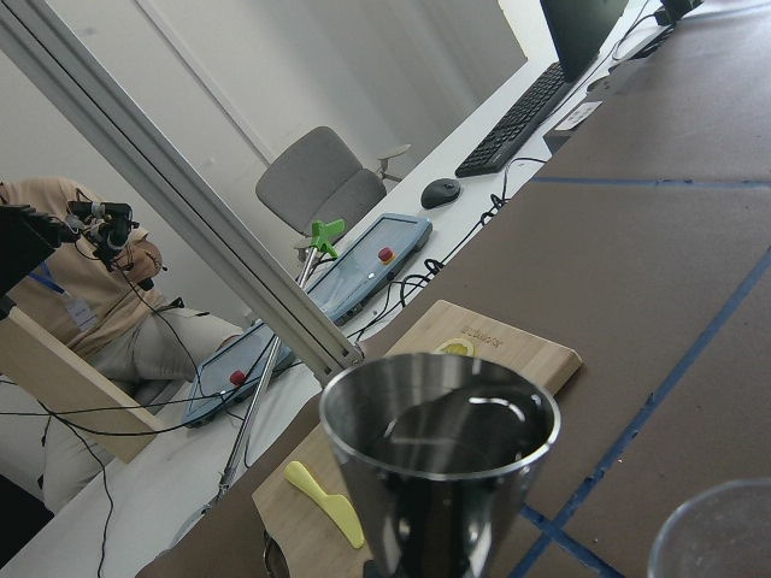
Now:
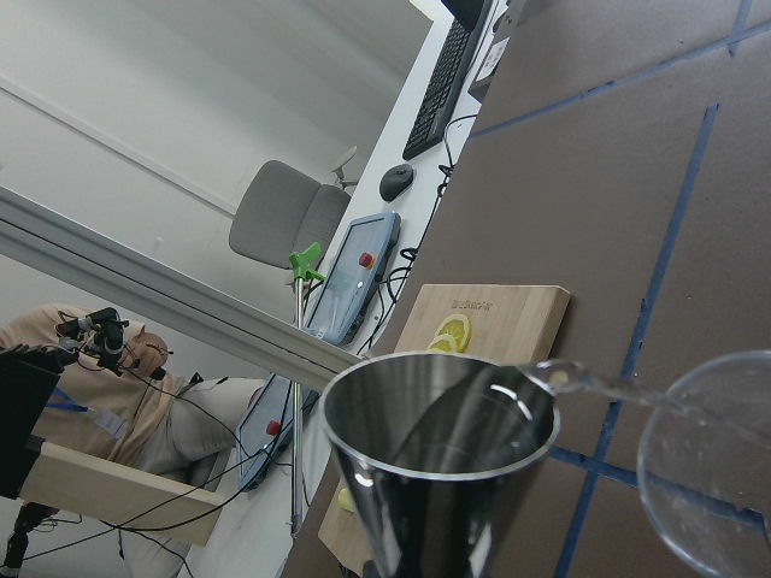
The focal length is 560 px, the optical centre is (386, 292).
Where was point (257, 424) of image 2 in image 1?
[222, 368]
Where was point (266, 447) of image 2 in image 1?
[224, 393]
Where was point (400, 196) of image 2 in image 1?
[439, 208]
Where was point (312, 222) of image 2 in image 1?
[341, 199]
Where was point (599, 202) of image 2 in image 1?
[639, 288]
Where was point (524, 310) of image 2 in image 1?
[532, 360]
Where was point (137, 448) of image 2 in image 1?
[97, 346]
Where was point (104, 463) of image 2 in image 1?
[62, 347]
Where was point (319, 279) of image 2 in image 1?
[332, 256]
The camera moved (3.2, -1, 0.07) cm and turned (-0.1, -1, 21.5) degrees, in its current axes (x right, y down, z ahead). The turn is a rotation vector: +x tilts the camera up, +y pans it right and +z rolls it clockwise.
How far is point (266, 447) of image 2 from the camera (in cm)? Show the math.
Match in image 1: (224, 393)
Lens distortion: small
Without the rotation = (224, 393) rotated by (0.1, 1, -21.5) degrees = (282, 442)
Parallax in x = 282 − 266 = 16 px
Pixels from centre = 282 − 386 = -104 px
Depth = (focal length × move right − pixels from centre × move ahead) / parallax = (560 × 3.2 − (-104) × 0.07) / 16 = (1792 − (-7.28)) / 16 = 1799.28 / 16 = 112.5 cm
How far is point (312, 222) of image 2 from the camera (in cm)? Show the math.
Match in image 1: (341, 199)
Lens distortion: small
Without the rotation = (341, 199) rotated by (0.1, 1, -21.5) degrees = (320, 219)
Parallax in x = 320 − 312 = 8 px, too small to triangulate
Estimated depth ≈ 231.0 cm
